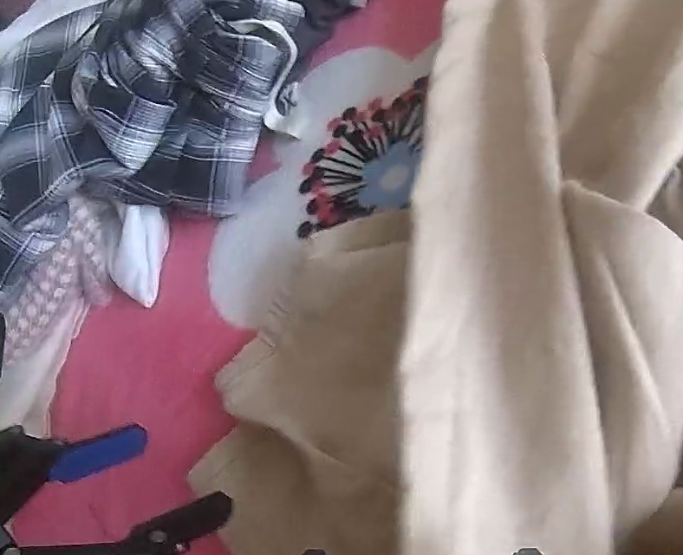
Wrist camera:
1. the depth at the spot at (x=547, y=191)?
22.4 cm
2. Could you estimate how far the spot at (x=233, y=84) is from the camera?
34.9 cm
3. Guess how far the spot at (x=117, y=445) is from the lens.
29.3 cm
